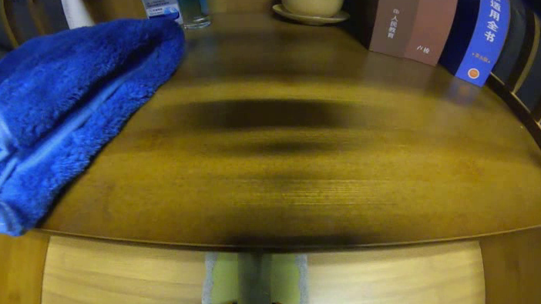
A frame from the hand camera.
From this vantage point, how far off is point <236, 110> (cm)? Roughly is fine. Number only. 15
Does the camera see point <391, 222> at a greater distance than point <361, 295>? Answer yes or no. No.
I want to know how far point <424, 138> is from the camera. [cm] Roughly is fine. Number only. 14
